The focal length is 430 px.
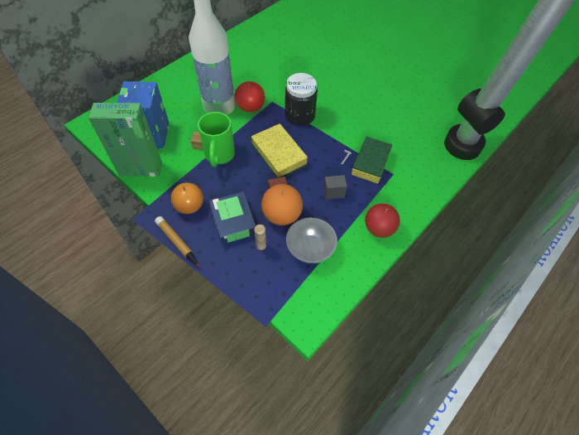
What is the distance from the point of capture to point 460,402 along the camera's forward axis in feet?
1.766

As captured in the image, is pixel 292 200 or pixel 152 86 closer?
pixel 292 200

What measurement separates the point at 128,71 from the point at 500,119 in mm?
914

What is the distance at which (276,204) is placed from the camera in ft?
2.626

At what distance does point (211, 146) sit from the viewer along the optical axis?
0.859m

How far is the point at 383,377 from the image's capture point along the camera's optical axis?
1507mm

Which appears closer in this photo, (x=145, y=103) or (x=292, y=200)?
(x=292, y=200)

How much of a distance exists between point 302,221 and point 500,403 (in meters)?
1.141

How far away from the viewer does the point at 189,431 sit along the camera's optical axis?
141.5 centimetres

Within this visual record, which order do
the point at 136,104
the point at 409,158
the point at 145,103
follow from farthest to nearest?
the point at 409,158, the point at 145,103, the point at 136,104

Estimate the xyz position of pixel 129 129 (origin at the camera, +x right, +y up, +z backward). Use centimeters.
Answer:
(-29.2, 16.0, -79.4)

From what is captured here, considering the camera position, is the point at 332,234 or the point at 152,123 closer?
the point at 332,234

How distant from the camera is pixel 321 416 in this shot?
144.1 cm

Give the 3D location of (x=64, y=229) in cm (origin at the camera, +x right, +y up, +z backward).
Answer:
(-92.1, -5.0, -179.6)

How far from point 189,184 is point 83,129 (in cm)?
32.9

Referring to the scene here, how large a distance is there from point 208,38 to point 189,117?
0.710ft

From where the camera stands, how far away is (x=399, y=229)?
85.7 cm

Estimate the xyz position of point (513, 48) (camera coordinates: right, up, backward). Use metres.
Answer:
(0.401, 0.302, -0.752)

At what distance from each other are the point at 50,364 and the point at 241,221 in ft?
1.360

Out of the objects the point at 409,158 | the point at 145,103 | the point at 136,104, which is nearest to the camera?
the point at 136,104

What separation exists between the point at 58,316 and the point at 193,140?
77.1cm

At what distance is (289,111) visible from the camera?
0.964 metres

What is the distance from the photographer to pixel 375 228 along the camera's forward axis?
80.7cm
